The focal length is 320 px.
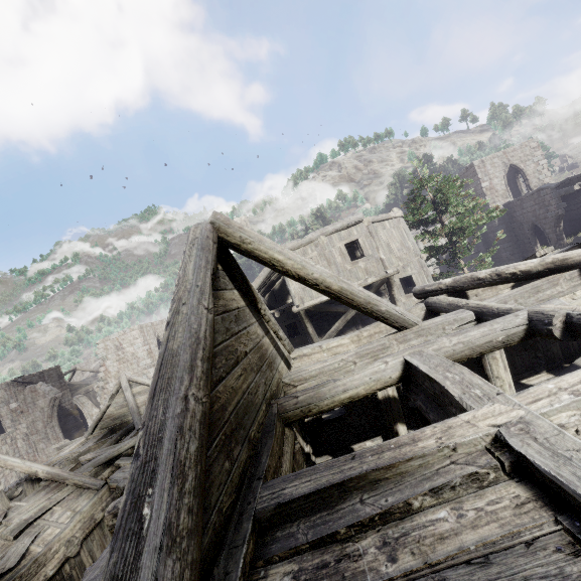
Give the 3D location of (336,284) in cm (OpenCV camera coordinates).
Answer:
(86, -11, 590)

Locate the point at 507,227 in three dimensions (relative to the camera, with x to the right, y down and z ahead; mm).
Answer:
(19630, -5701, 28492)

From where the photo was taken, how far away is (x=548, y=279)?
6486 mm

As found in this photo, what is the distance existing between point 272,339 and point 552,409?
5.41 m

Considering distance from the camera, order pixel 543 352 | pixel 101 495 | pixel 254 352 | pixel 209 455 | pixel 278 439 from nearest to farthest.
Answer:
pixel 209 455 < pixel 278 439 < pixel 254 352 < pixel 543 352 < pixel 101 495

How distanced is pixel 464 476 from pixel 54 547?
1398 cm

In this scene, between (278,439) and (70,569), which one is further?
(70,569)

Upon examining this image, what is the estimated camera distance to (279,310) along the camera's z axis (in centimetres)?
1770

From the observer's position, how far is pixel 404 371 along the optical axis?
490cm

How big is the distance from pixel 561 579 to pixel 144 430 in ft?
7.95

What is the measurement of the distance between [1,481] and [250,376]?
123 ft

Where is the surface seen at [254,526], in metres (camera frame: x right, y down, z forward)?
(-0.29, 1.91, 2.62)

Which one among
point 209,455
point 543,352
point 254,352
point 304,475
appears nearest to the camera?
point 209,455

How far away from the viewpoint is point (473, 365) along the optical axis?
9.04 m

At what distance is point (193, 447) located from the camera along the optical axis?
2.06 m

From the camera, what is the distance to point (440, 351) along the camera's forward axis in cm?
486

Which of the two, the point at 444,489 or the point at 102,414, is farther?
the point at 102,414

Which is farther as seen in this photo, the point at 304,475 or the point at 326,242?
the point at 326,242

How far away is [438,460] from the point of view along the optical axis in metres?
2.60

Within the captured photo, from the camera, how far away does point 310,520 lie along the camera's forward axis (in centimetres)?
255

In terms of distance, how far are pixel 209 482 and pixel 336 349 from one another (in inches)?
266

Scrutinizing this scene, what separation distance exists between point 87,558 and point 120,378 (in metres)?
12.3

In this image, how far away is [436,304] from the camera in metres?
8.22
